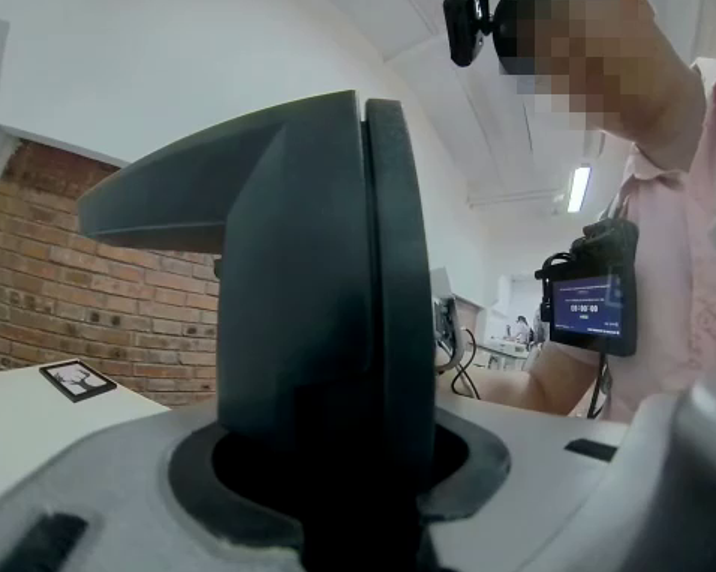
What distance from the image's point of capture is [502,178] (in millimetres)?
2737

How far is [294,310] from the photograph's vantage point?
0.222 feet

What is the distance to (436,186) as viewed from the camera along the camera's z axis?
2167mm

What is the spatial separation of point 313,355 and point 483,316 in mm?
4863

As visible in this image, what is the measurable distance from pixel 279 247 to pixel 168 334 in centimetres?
94.8

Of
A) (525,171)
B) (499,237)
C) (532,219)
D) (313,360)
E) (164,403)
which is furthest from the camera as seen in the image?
(499,237)

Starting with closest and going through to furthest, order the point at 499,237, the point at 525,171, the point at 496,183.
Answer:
the point at 525,171 < the point at 496,183 < the point at 499,237

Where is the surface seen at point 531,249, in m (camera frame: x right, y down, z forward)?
(3.267, -0.640, 3.707)

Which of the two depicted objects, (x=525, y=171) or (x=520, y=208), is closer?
(x=525, y=171)

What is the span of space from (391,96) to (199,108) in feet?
5.147

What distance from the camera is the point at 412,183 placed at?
7.1 centimetres

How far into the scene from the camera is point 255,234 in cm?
7.1

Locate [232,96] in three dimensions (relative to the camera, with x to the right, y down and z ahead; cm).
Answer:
(-48.2, -75.0, 63.5)

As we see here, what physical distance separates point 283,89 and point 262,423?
125.2cm

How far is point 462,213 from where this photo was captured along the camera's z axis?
284.9 centimetres

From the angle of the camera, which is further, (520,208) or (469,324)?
(469,324)

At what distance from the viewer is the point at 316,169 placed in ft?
0.233

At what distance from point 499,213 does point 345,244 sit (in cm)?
420.9

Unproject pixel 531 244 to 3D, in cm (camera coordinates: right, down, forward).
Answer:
(326.8, -72.3, 369.8)

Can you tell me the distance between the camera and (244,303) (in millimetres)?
69

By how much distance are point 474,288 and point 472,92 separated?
2.731 metres

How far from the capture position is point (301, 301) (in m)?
0.068

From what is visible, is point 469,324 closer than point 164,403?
No
